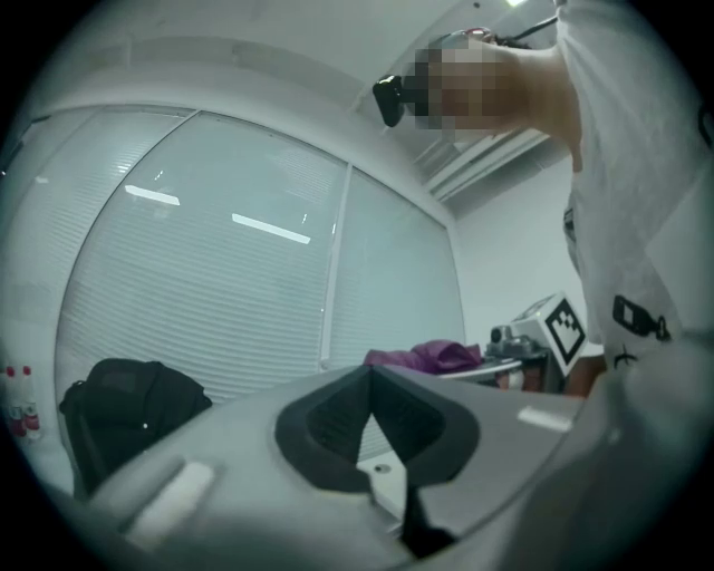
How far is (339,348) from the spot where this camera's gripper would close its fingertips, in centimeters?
60.2

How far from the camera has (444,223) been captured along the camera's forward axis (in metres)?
1.529

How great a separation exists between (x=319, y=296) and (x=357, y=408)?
619 millimetres

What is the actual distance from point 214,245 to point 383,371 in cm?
71.9

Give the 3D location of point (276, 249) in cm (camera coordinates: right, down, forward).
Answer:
(-34.8, -14.4, 63.9)

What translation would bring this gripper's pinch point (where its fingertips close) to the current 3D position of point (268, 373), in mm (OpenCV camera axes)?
(-331, 256, 393)

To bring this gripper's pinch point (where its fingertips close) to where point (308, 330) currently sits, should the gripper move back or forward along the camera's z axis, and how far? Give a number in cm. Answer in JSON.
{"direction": "forward", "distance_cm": 51.4}

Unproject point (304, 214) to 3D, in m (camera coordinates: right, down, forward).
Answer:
(-0.274, -0.335, 0.751)

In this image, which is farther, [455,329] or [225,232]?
[455,329]

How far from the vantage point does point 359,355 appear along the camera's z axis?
699 mm

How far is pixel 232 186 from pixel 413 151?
80.91 inches

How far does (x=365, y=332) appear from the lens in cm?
74.6

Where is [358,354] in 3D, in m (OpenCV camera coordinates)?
(-0.011, 0.304, 0.699)

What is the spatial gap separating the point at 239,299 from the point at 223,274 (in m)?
0.108

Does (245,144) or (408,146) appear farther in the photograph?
(408,146)

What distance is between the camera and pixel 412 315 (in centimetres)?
93.4

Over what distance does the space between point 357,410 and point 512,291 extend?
1540mm

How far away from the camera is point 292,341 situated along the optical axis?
580 mm

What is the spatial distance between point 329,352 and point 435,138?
7.772 ft

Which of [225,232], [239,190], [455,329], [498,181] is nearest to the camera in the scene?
[225,232]

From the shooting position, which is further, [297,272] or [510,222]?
[510,222]

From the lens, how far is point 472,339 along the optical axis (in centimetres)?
118.7

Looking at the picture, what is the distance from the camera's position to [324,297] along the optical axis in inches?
27.37

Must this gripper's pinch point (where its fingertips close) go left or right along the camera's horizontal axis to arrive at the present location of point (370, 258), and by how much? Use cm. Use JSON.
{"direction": "right", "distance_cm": 4.4}

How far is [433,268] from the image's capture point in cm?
119.1

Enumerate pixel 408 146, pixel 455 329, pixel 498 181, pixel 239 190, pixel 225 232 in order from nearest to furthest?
pixel 225 232, pixel 239 190, pixel 455 329, pixel 498 181, pixel 408 146

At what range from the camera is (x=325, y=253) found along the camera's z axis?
755mm
